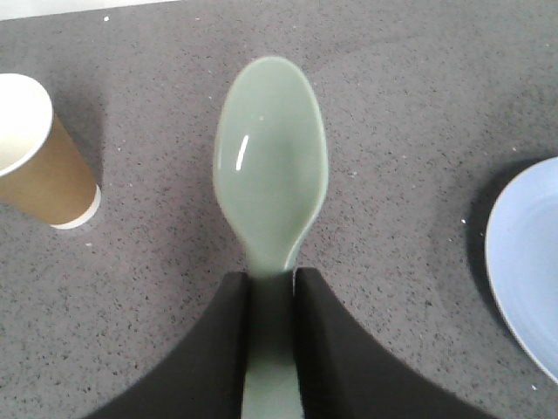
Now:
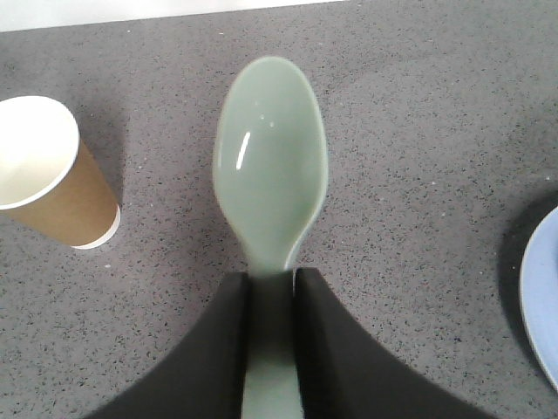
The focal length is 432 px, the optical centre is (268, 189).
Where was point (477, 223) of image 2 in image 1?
[446, 193]
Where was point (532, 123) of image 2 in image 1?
[499, 97]
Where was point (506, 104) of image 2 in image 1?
[474, 80]
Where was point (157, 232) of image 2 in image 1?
[137, 211]
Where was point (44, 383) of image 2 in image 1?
[27, 358]
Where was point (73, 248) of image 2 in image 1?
[54, 228]
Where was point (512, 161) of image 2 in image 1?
[479, 133]
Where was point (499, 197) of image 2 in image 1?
[467, 168]
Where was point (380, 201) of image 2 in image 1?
[353, 175]
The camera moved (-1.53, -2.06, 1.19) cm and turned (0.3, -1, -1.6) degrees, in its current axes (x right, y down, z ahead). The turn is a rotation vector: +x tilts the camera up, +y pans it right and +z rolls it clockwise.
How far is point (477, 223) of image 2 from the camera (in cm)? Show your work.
Same point in image 1: (446, 193)
Lens distortion: small
Corrected for the turn = (446, 193) rotated by (-0.3, 1, 1.6) degrees = (455, 200)
Shift in y = 200 - 223 = -23 px
Pixels from centre = 200 - 189 = 11 px
Depth = (focal length * move down - pixels from centre * move ahead) / shift = (432 * (-2.06) - 11 * 1.19) / (-23) = (-889.92 - 13.09) / (-23) = -903.01 / (-23) = 39.3 cm
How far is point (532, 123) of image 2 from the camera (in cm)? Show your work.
Same point in image 1: (499, 97)
Lens distortion: small
Corrected for the turn = (499, 97) rotated by (-0.3, 1, 1.6) degrees = (511, 105)
Shift in x = 511 - 532 = -21 px
Pixels from centre = 511 - 268 = 243 px
Depth = (focal length * move right - pixels from centre * move ahead) / shift = (432 * (-1.53) - 243 * 1.19) / (-21) = (-660.96 - 289.17) / (-21) = -950.13 / (-21) = 45.2 cm
